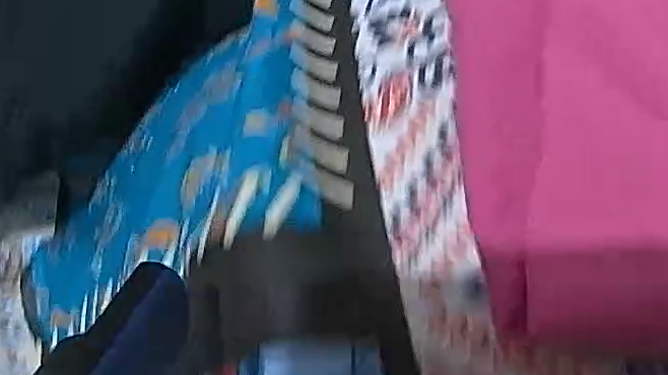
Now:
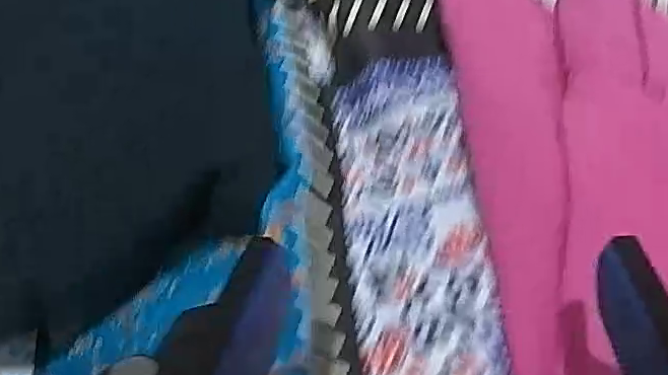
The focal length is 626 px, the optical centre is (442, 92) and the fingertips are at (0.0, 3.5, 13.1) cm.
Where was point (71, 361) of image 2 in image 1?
[91, 212]
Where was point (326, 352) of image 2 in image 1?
[321, 104]
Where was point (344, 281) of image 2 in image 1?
[344, 36]
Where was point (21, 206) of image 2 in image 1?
[25, 50]
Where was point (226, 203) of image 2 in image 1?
out of view
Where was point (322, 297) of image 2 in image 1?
[318, 53]
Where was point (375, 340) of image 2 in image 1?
[377, 86]
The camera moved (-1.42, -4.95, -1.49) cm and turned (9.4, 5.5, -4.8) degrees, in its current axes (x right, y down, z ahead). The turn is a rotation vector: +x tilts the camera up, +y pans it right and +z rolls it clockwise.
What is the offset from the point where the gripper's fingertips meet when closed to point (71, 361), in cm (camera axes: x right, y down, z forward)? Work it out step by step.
In image 1: (91, 212)
Lens distortion: too large to triangulate
Estimated depth ≈ 24.1 cm
Right of the camera ≈ -17.8 cm
Down from the camera ≈ 12.9 cm
From the fingertips = (right, down, depth) - fingertips = (-17.8, 12.9, 24.1) - (0.0, 3.5, 13.1) = (-17.8, 9.4, 11.0) cm
Is that point where the fingertips would close? no
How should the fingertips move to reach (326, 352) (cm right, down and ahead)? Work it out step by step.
In image 1: (321, 104)
Lens distortion: too large to triangulate
Estimated depth ≈ 16.6 cm
Right of the camera ≈ -3.3 cm
Down from the camera ≈ 7.4 cm
From the fingertips = (right, down, depth) - fingertips = (-3.3, 7.4, 16.6) - (0.0, 3.5, 13.1) = (-3.3, 3.9, 3.5) cm
Is that point where the fingertips would close? no
